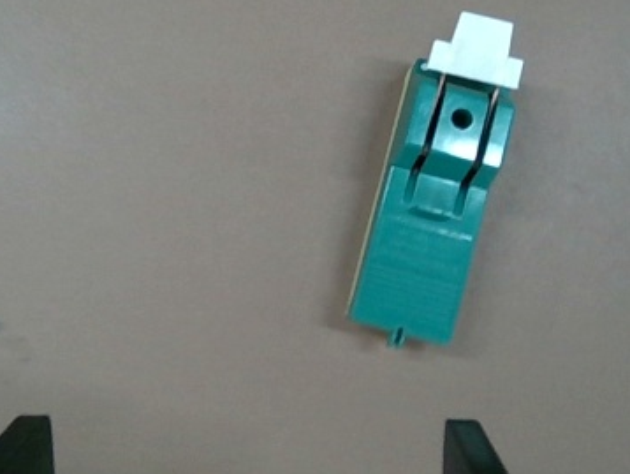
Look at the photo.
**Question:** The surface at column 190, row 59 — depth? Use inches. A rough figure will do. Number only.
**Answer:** 13

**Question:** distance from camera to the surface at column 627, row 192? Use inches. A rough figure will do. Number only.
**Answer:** 13

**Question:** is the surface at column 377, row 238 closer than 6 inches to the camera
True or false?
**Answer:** False

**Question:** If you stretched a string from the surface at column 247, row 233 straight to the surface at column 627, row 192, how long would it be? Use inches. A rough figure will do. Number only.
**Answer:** 7

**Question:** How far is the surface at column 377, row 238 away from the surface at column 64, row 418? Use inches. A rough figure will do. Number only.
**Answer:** 6

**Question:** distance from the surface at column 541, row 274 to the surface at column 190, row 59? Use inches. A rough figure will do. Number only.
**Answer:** 8

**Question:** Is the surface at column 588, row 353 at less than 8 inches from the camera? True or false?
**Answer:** False

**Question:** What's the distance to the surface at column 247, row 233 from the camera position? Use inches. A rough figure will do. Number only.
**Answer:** 13

